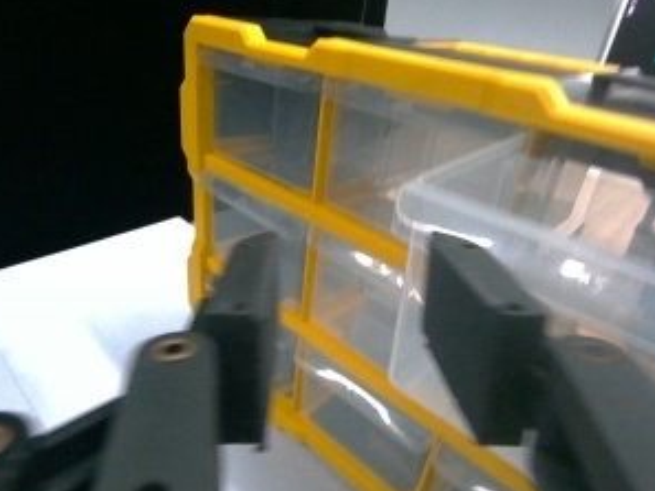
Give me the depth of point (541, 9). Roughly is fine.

Estimated at 147 centimeters.

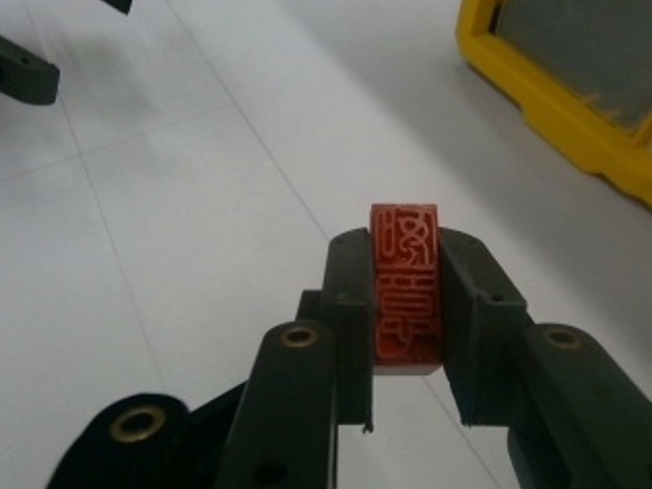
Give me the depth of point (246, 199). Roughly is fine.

Estimated at 24 centimeters.

